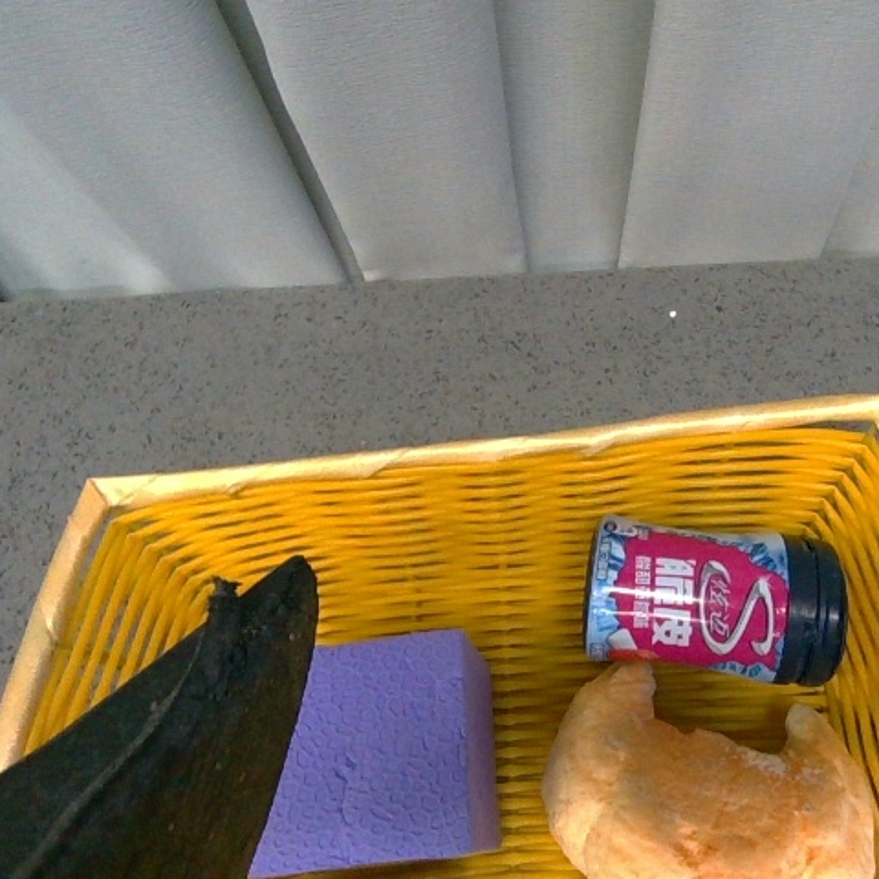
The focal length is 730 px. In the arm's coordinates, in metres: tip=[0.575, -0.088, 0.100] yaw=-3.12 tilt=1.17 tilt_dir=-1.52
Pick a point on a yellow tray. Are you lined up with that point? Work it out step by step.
Yellow tray: at (422, 531)
Going straight down, the gripper lands at: (605, 791)
Gap right in the picture ≈ -0.062 m
Gap up in the picture ≈ 0.087 m
Picture right, in the arm's axes = (cos(yaw), sin(yaw)) = (cos(-3.12), sin(-3.12)) = (-1.000, -0.022)
Picture up, in the arm's axes = (-sin(yaw), cos(yaw)) = (0.022, -1.000)
Move = gap right * picture right + gap up * picture up = -0.062 * (-1.000, -0.022) + 0.087 * (0.022, -1.000) = (0.064, -0.086) m
Target = tip + move = (0.575, -0.088) + (0.064, -0.086) = (0.639, -0.174) m
Distance to move = sqrt(0.064^2 + (-0.086)^2) = 0.107 m
Lined up (within 0.02 m)? 0.107 >= 0.02, so no
